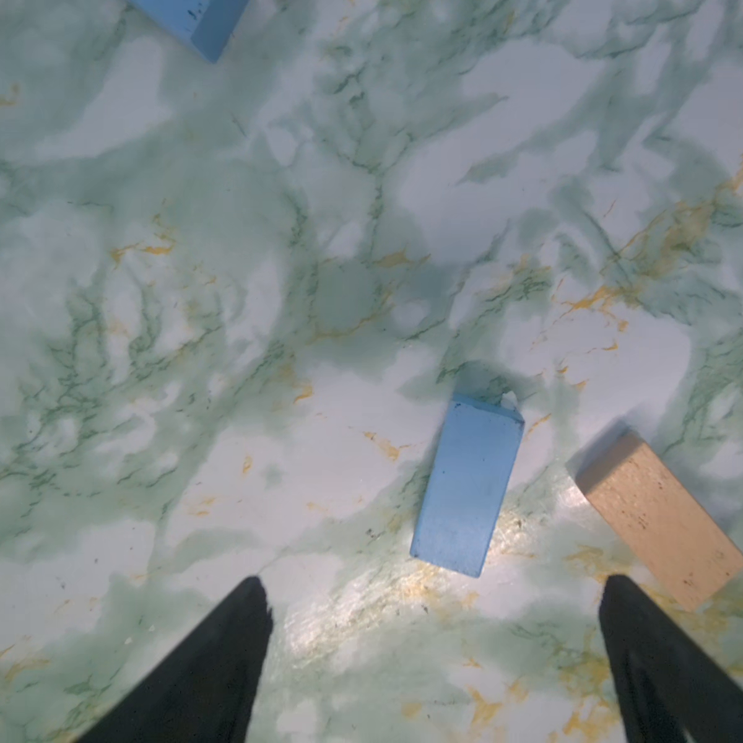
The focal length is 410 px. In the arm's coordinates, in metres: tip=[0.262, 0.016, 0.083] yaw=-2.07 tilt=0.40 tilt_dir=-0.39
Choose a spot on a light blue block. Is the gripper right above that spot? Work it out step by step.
Light blue block: pixel (482, 429)
Spot straight below the gripper: (433, 496)
Offset right in the image ≈ 0.017 m
Offset up in the image ≈ 0.024 m
Image right, in the arm's axes = (cos(yaw), sin(yaw)) = (cos(-2.07), sin(-2.07)) = (-0.479, -0.878)
Image up, in the arm's axes = (-sin(yaw), cos(yaw)) = (0.878, -0.479)
Move = offset right × image right + offset up × image up = 0.017 × (-0.479, -0.878) + 0.024 × (0.878, -0.479) = (0.013, -0.026) m
Goal = tip + move = (0.262, 0.016) + (0.013, -0.026) = (0.275, -0.010) m
Length of the move = √(0.013² + (-0.026)²) = 0.029 m
Lined up (within 0.02 m)? 0.029 ≥ 0.02, so no
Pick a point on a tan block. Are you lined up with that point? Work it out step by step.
Tan block: pixel (630, 486)
Spot straight below the gripper: (433, 496)
Offset right in the image ≈ 0.072 m
Offset up in the image ≈ 0.005 m
Image right, in the arm's axes = (cos(yaw), sin(yaw)) = (cos(-2.07), sin(-2.07)) = (-0.479, -0.878)
Image up, in the arm's axes = (-sin(yaw), cos(yaw)) = (0.878, -0.479)
Move = offset right × image right + offset up × image up = 0.072 × (-0.479, -0.878) + 0.005 × (0.878, -0.479) = (-0.030, -0.066) m
Goal = tip + move = (0.262, 0.016) + (-0.030, -0.066) = (0.232, -0.050) m
Length of the move = √((-0.030)² + (-0.066)²) = 0.072 m
Lined up (within 0.02 m)? 0.072 ≥ 0.02, so no
